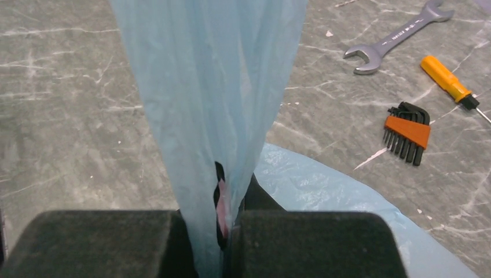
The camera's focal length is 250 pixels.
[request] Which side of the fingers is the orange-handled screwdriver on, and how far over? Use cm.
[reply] right by 25.7 centimeters
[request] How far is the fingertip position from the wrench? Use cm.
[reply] 29.4 centimeters
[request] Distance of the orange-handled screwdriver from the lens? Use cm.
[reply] 32.0 centimeters
